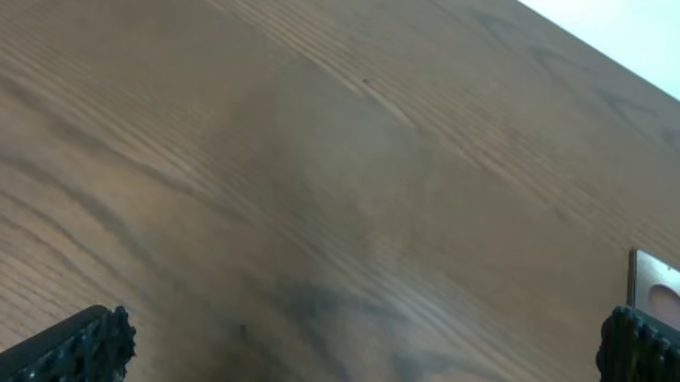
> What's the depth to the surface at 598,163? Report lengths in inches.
about 21.5 inches
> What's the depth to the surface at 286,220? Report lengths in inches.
about 15.2 inches
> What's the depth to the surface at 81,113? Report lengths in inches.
about 15.0 inches
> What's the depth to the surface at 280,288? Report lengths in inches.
about 14.1 inches
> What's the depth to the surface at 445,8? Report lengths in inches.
about 24.0 inches
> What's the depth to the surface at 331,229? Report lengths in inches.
about 15.6 inches
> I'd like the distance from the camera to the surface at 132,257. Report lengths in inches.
about 13.3 inches
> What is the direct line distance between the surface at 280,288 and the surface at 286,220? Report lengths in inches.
about 2.1 inches
